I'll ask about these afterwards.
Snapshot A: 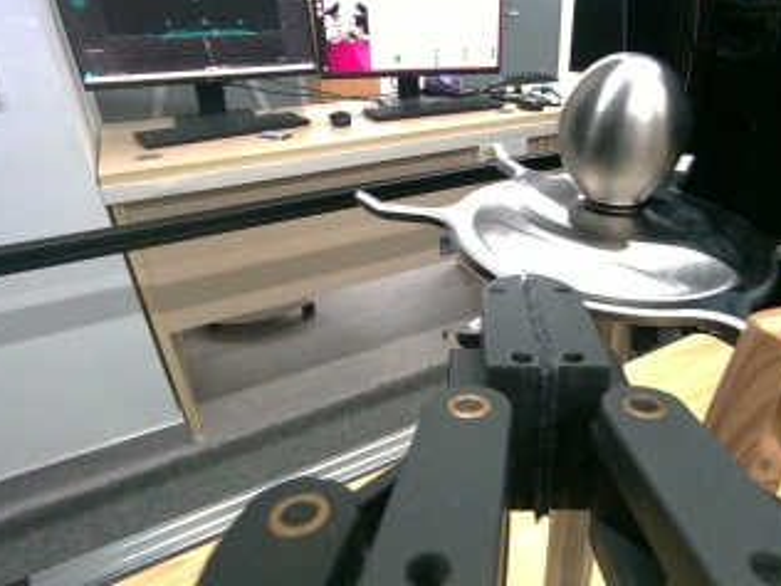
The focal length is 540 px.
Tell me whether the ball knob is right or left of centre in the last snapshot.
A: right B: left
A: right
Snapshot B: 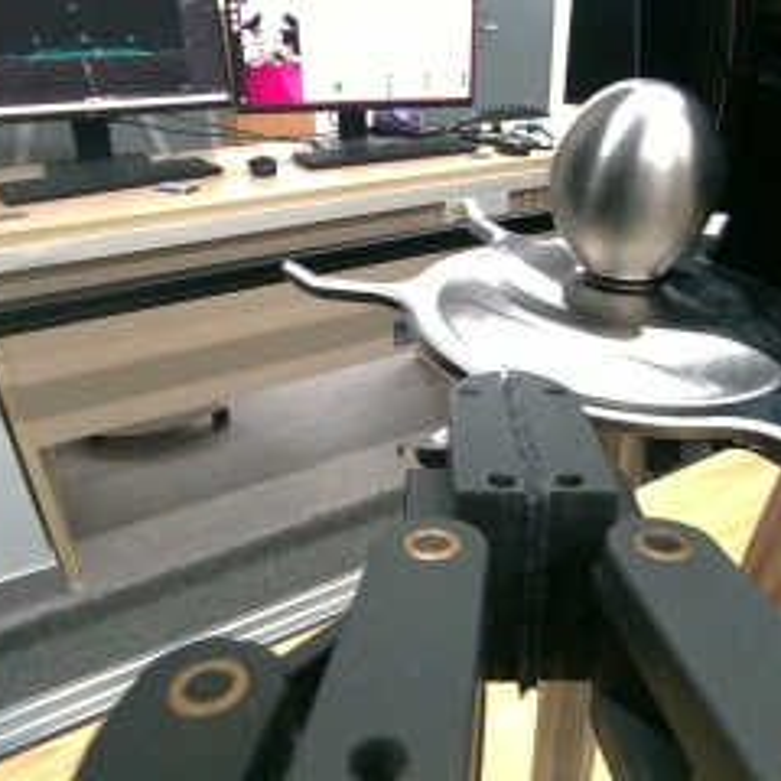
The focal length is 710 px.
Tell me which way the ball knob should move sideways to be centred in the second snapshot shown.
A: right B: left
B: left
